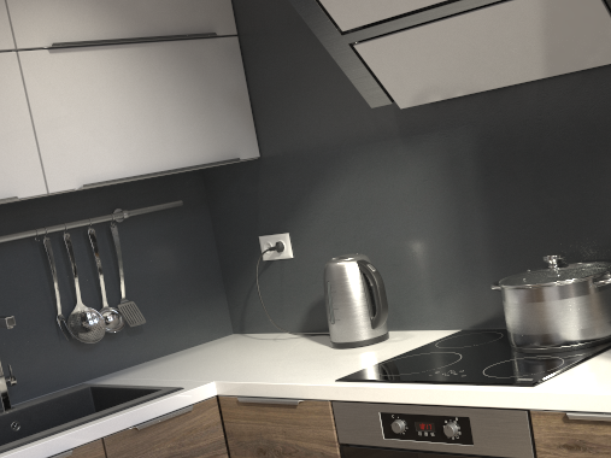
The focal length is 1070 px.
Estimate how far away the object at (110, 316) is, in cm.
342.4
